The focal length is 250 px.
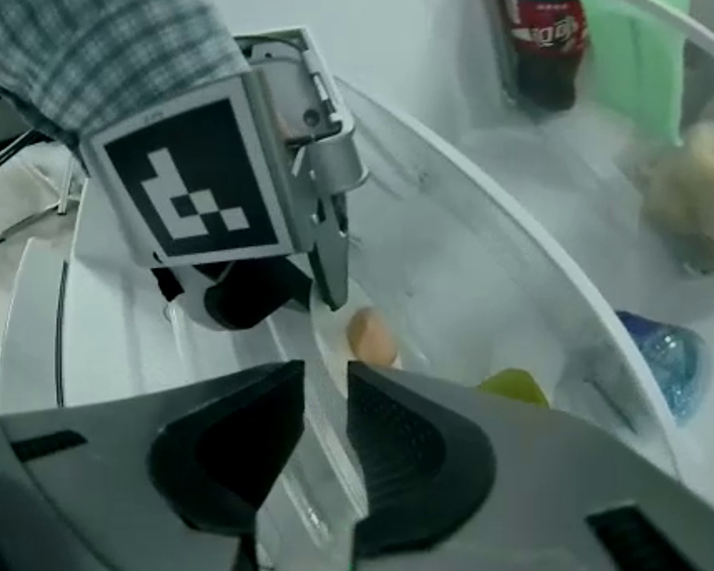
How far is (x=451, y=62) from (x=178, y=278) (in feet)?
1.186

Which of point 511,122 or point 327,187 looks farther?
point 511,122

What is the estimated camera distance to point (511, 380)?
0.270 metres

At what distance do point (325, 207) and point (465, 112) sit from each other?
34.3cm

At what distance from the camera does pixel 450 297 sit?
405 mm

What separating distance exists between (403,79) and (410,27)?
5.8 centimetres

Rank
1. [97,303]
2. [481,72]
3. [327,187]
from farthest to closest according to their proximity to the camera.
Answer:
[481,72]
[97,303]
[327,187]

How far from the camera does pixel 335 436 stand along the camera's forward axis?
16.6cm

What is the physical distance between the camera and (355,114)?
0.234 meters

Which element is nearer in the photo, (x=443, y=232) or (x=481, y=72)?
(x=481, y=72)

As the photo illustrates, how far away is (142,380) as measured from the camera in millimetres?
194

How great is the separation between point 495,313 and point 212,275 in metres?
0.388

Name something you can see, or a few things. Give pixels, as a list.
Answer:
- small oval egg (370, 337)

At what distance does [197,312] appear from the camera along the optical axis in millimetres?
109

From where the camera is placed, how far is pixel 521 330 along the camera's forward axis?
1.145ft

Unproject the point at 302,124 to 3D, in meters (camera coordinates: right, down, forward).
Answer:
(-0.031, -0.094, 0.126)

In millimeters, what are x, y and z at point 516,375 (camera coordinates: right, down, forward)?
(186, 108, 272)

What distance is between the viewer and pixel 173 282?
98 mm
